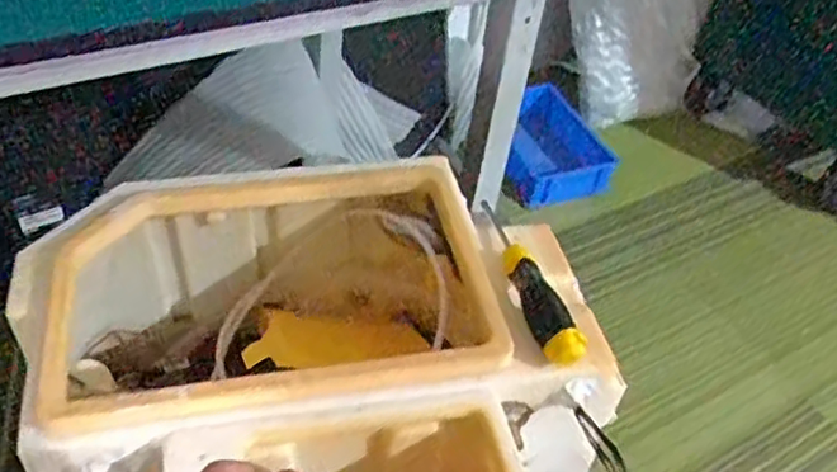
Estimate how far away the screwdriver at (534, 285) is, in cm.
56.0
